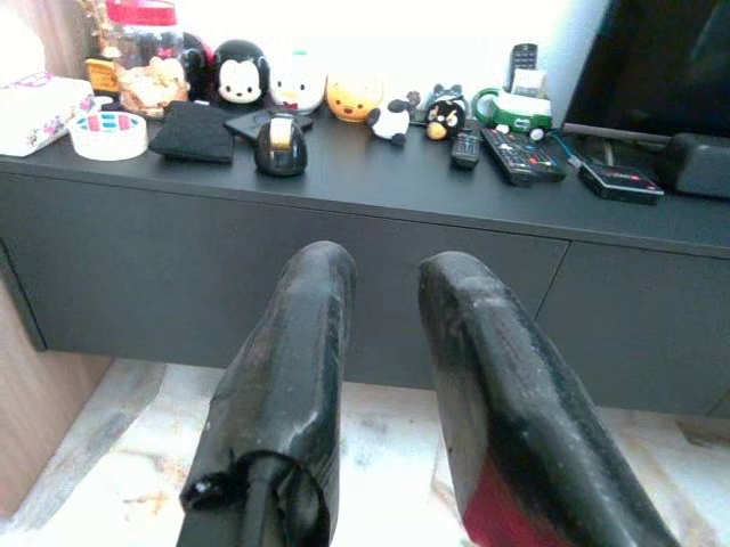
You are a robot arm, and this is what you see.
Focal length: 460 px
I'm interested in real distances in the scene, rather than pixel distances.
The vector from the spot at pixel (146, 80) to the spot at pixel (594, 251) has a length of 72.5cm.
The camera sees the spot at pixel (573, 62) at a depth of 90.5cm.
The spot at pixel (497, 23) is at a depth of 86.8cm.
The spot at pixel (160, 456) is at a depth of 89.5cm.
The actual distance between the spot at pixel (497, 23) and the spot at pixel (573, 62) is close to 17.3cm.
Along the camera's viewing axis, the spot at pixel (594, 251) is 64.3cm out.
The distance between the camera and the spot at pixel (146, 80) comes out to 73.1cm.
